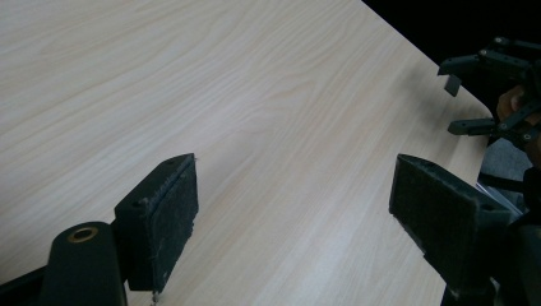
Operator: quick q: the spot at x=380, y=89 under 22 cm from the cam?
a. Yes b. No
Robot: b
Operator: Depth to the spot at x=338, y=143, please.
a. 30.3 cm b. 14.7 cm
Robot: a
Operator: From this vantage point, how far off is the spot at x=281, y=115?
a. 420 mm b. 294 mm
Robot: b
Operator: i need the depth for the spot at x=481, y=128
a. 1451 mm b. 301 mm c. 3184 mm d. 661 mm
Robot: b
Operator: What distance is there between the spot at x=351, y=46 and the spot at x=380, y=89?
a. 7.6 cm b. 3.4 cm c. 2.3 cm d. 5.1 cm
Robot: a
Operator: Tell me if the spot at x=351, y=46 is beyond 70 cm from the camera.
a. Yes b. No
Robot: b
